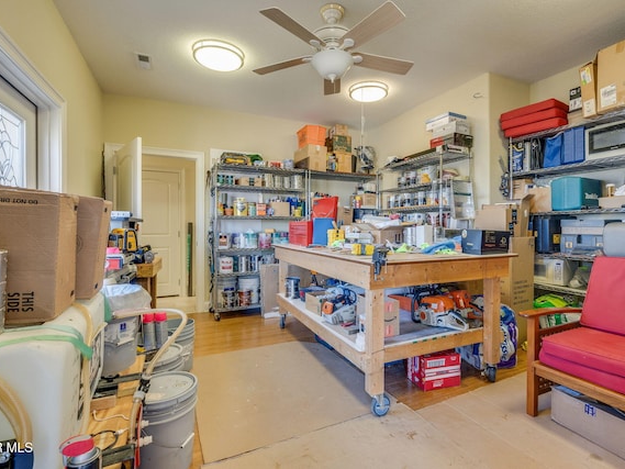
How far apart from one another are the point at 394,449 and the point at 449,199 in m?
2.62

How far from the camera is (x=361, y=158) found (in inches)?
190

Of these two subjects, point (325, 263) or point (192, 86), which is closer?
point (325, 263)

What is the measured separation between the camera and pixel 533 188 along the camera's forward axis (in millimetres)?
3059

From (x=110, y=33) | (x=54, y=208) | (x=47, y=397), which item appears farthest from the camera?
(x=110, y=33)

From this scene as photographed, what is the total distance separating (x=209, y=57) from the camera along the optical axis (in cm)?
284

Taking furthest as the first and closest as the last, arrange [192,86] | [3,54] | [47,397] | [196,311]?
[196,311] → [192,86] → [3,54] → [47,397]

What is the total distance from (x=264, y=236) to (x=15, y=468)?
371 centimetres

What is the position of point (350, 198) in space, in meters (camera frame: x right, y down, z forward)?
(0.62, -0.58, 4.97)

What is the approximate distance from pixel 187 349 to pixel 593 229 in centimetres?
346

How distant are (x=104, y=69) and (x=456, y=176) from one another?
3.86m

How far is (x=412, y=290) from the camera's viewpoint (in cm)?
261

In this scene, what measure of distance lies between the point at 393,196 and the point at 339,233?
2056 mm

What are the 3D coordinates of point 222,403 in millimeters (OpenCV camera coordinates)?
(-565, 1068, 2014)

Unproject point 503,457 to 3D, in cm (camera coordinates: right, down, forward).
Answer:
(91, 106, 145)

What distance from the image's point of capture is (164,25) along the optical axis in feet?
8.39

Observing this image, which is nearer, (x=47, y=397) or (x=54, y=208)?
(x=47, y=397)

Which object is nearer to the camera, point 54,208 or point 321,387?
point 54,208

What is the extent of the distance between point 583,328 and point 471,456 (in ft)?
3.45

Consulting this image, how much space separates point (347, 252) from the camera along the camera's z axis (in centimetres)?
222

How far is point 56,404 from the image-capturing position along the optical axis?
25.8 inches

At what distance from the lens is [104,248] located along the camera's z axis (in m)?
1.09

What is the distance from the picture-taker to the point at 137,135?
13.0 ft
